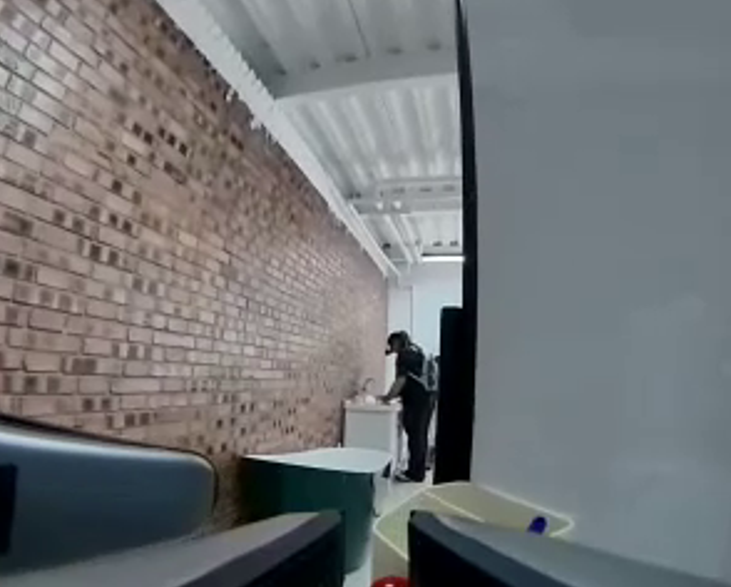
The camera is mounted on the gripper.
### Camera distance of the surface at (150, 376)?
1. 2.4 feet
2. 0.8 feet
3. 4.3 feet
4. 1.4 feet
3.

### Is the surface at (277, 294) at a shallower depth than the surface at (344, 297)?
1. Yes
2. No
1.

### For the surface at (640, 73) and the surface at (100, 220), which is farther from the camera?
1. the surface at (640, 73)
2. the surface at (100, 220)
2.

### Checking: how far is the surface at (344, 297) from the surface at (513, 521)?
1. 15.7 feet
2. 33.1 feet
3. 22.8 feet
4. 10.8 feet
4.

